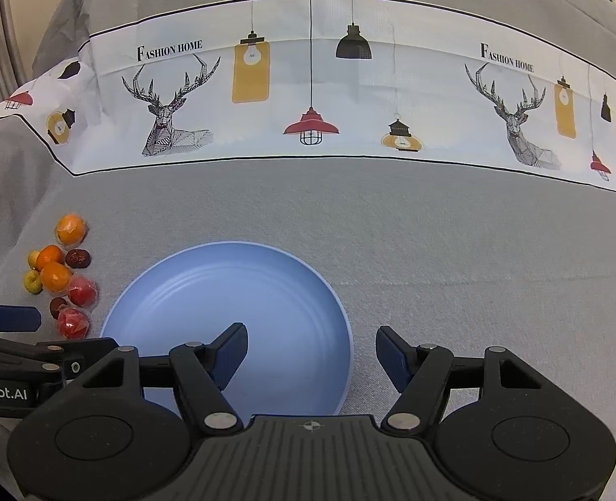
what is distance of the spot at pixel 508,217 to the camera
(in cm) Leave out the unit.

33.2

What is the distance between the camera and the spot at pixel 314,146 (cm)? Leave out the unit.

42.6

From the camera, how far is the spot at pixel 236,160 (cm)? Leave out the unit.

41.3

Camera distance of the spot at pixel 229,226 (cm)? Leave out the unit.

32.6

